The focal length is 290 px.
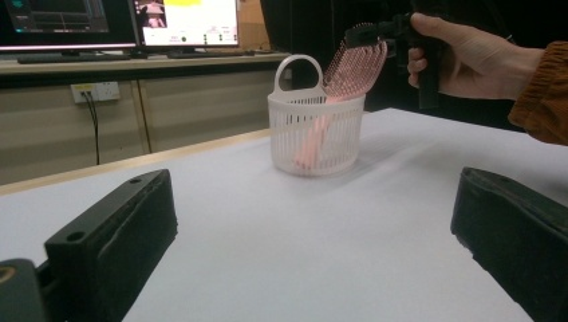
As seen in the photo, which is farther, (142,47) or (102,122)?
(142,47)

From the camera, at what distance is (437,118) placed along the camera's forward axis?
621 millimetres

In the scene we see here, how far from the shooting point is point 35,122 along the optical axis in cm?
114.0

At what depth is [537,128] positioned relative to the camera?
298mm

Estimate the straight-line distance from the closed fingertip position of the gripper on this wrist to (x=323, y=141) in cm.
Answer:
23.8

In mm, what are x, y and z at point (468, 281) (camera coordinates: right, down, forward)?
(135, 88, 212)

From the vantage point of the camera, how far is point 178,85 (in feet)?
4.721

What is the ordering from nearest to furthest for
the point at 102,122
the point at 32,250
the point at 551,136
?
the point at 32,250 < the point at 551,136 < the point at 102,122

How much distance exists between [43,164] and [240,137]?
1104 mm

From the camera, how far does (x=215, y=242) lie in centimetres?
25.3

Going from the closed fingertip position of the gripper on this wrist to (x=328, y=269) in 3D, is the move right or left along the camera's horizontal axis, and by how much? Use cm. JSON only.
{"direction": "right", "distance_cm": 2.4}

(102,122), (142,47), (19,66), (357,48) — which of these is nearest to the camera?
(357,48)

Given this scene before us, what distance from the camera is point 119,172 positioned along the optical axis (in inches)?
14.84

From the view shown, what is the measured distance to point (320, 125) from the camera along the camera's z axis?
1.106ft

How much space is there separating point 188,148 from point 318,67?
26.3cm

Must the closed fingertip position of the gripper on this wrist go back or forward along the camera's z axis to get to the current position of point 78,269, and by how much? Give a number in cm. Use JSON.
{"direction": "back", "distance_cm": 6.0}

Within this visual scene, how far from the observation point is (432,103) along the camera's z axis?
0.377m

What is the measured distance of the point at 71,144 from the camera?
1234 millimetres

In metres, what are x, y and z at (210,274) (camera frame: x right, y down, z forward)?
(-0.056, 0.085, 0.219)

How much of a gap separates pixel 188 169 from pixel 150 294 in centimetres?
20.4

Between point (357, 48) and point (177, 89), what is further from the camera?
point (177, 89)

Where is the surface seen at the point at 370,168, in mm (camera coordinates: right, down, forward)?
(115, 10, 393)

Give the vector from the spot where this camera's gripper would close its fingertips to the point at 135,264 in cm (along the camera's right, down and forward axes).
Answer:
(-4.4, 1.7, -4.6)

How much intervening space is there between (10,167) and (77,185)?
45.37 inches

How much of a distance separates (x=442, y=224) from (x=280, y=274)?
0.166 metres

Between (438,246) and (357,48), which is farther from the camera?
(357,48)

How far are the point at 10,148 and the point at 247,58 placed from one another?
1087 mm
